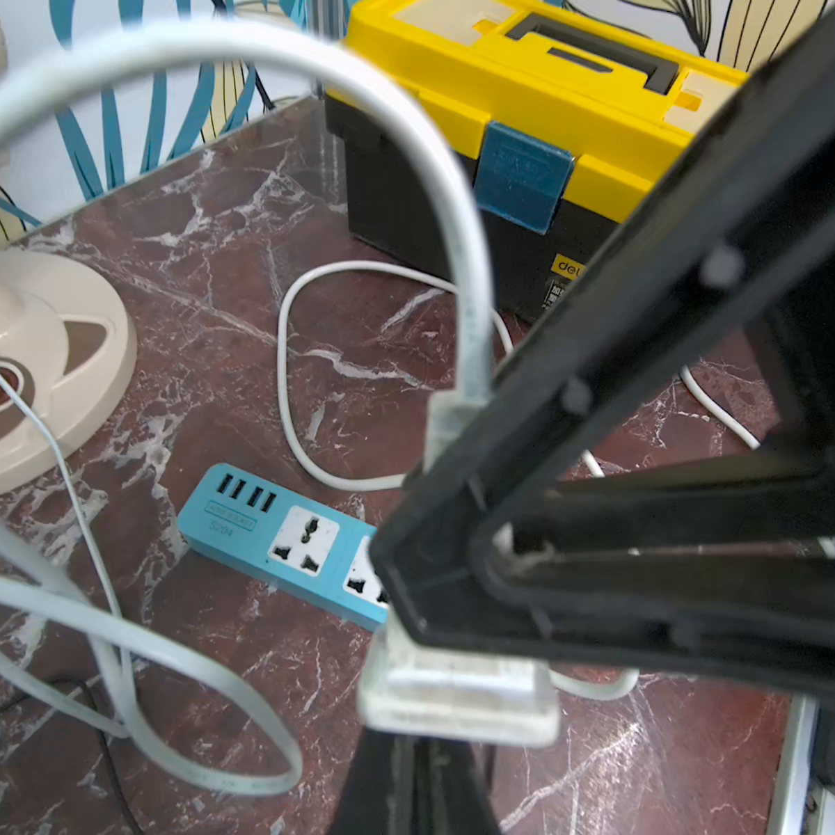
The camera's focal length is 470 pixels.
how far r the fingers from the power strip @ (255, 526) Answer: Looks like 22.0 cm.
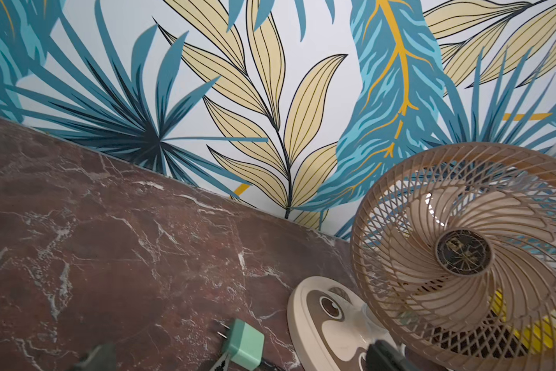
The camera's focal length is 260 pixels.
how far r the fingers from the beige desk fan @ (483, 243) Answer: Looks like 35.8 cm.
